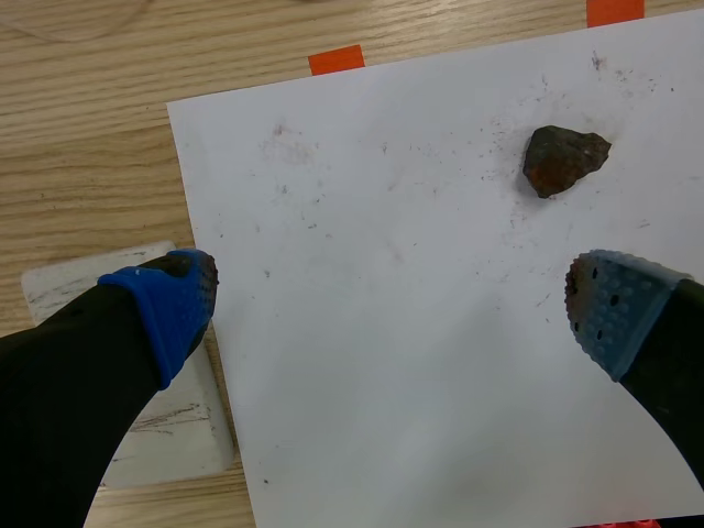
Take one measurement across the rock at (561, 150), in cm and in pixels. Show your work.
Real span ≈ 2.2 cm
Edge pixels: (546, 127), (580, 178)
Span in the image = sqrt((580 - 546)^2 + (178 - 127)^2) = 61 px
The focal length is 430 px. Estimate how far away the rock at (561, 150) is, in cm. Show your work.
Distance = focal length * real span / span in the image = 430 * 2.2 / 61 = 15.5 cm
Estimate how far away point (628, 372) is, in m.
0.089
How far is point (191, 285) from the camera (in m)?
0.099
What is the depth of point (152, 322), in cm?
8.6
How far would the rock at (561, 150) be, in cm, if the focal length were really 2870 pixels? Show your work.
Distance = focal length * real span / span in the image = 2870 * 2.2 / 61 = 103.5 cm
